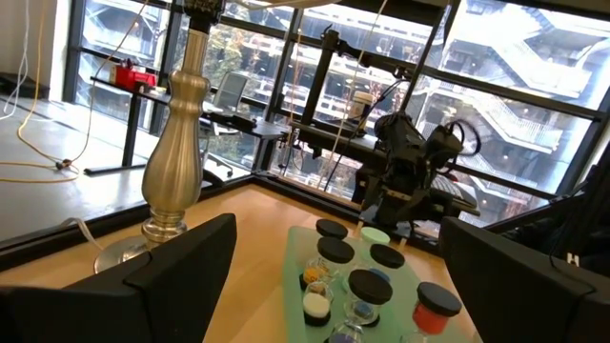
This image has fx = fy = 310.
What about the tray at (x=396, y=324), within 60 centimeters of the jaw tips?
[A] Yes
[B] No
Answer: [A] Yes
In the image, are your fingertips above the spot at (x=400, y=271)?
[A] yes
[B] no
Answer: [A] yes
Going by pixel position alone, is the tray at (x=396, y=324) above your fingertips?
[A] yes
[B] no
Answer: [B] no
